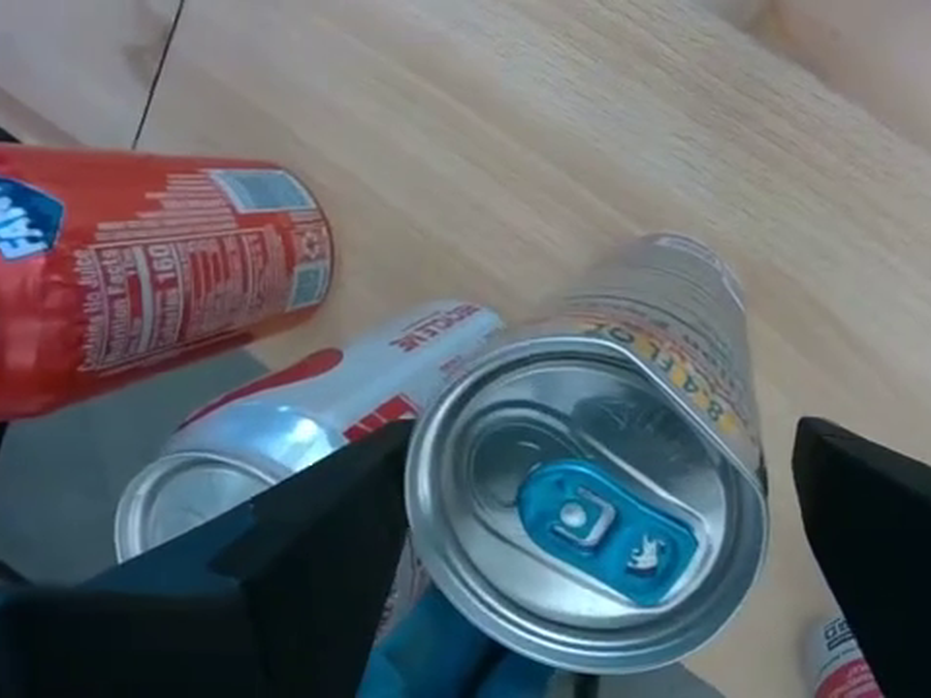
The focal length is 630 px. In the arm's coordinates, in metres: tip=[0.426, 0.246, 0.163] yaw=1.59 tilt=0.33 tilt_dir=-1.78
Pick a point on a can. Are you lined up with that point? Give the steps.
Can: at (590, 495)
Spot straight below the gripper: (612, 456)
Error right in the picture ≈ 0.000 m
Error up in the picture ≈ 0.000 m
Picture right, in the arm's axes = (cos(yaw), sin(yaw)) = (cos(1.59), sin(1.59)) = (-0.019, 1.000)
Picture up, in the arm's axes = (-sin(yaw), cos(yaw)) = (-1.000, -0.019)
Move = error right × picture right + error up × picture up = 0.000 × (-0.019, 1.000) + 0.000 × (-1.000, -0.019) = (0.000, 0.000) m
Target = tip + move = (0.426, 0.246) + (0.000, 0.000) = (0.426, 0.246) m
Length of the move = √(0.000² + 0.000²) = 0.000 m
Lined up (within 0.02 m)? 0.000 < 0.02, so yes
